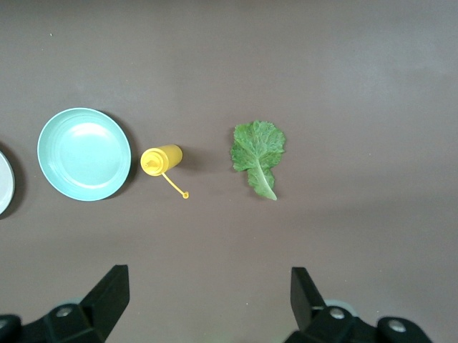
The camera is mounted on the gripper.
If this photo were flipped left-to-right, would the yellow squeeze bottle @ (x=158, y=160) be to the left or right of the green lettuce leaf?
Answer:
Right
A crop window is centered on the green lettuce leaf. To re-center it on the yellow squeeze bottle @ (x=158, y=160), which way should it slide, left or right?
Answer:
Left
